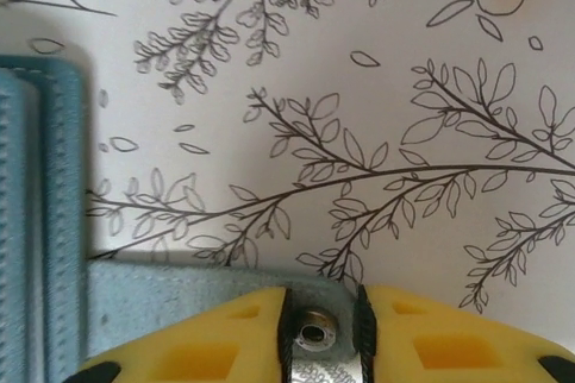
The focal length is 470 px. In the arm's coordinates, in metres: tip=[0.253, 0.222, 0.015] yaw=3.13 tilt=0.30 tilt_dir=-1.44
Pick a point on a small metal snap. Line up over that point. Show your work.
Small metal snap: at (313, 324)
Going straight down, the gripper lands at: (327, 298)
Offset right in the image ≈ -0.003 m
Offset up in the image ≈ -0.005 m
Image right, in the arm's axes = (cos(yaw), sin(yaw)) = (cos(3.13), sin(3.13)) = (-1.000, 0.012)
Image up, in the arm's axes = (-sin(yaw), cos(yaw)) = (-0.012, -1.000)
Move = offset right × image right + offset up × image up = -0.003 × (-1.000, 0.012) + (-0.005) × (-0.012, -1.000) = (0.003, 0.005) m
New position = tip + move = (0.253, 0.222) + (0.003, 0.005) = (0.256, 0.227) m
Distance to move = √(0.003² + 0.005²) = 0.006 m
Already lined up (within 0.02 m)? 0.006 < 0.02, so yes
